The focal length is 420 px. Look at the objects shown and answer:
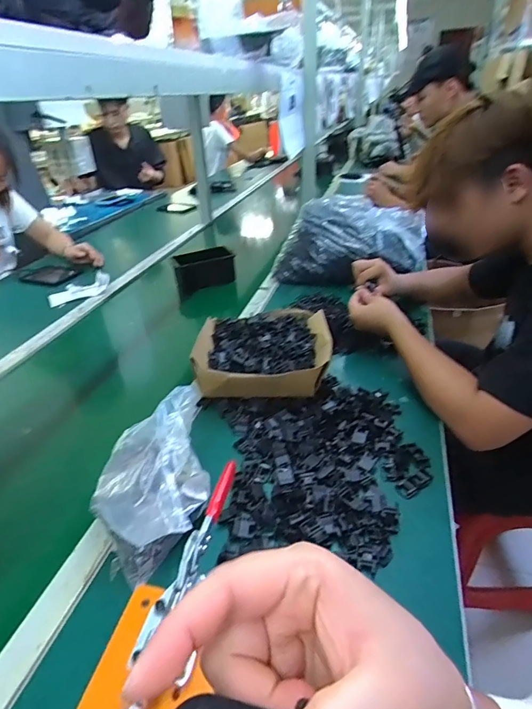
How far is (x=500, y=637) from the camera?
1065 millimetres

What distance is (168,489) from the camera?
0.41 m

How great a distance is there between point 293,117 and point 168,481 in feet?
3.94

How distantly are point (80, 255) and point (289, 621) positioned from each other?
1.34 meters

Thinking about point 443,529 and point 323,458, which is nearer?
point 443,529

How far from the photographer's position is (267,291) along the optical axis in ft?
3.61

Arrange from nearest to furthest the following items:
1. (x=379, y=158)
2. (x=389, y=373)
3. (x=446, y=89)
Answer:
(x=389, y=373), (x=446, y=89), (x=379, y=158)

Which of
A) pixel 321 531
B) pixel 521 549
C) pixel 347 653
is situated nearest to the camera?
pixel 347 653

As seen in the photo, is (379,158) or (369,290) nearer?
(369,290)

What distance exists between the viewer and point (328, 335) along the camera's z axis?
741 millimetres

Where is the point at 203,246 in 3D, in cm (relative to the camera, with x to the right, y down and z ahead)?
(-26.0, -45.4, 174.0)

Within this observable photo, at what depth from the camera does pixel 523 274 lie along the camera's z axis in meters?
0.77

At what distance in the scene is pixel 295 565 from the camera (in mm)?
166

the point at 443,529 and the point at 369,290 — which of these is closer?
the point at 443,529

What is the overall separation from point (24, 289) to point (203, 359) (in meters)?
0.85

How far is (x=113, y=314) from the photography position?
2081mm

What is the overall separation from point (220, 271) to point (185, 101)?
0.74 m

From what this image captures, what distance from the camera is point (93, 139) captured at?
6.970 feet

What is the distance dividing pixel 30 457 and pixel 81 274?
741 mm

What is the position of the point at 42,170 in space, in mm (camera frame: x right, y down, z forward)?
(-1093, -898, 2033)

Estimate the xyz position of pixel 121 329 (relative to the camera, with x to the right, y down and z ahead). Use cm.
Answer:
(-73.3, -12.8, 210.5)

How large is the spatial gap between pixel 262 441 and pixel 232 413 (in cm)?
8.6

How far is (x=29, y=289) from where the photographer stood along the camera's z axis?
4.185 feet
